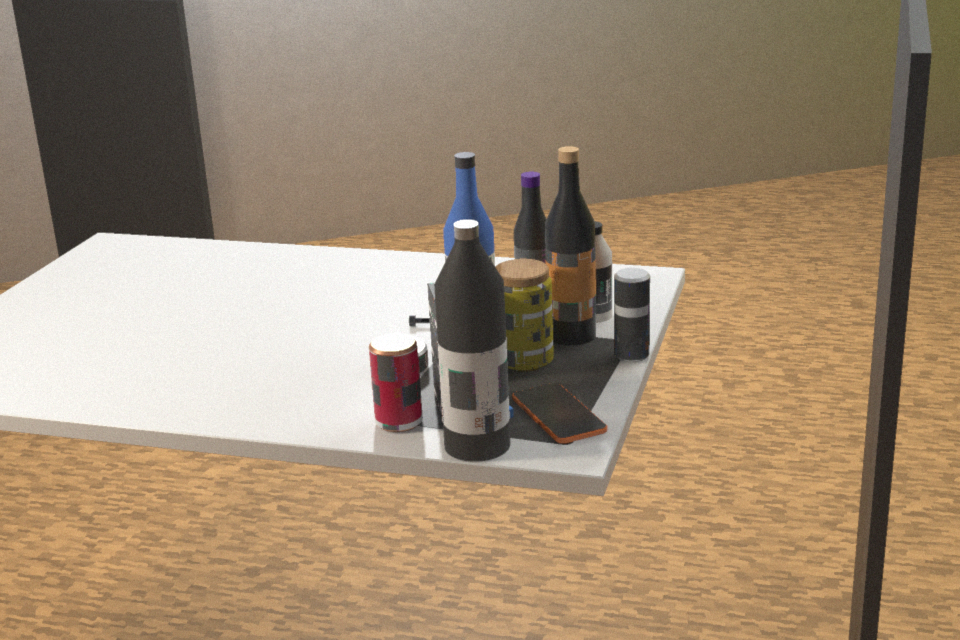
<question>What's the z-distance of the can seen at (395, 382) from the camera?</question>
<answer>6 ft</answer>
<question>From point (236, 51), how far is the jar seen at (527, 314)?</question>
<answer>9 ft</answer>
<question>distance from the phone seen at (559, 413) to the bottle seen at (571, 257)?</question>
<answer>1 ft</answer>
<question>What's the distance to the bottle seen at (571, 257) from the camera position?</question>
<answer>6 ft</answer>
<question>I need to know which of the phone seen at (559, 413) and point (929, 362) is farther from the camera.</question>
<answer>point (929, 362)</answer>
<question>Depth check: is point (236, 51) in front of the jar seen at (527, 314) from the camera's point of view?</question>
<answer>no</answer>
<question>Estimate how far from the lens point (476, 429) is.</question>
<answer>6 ft</answer>
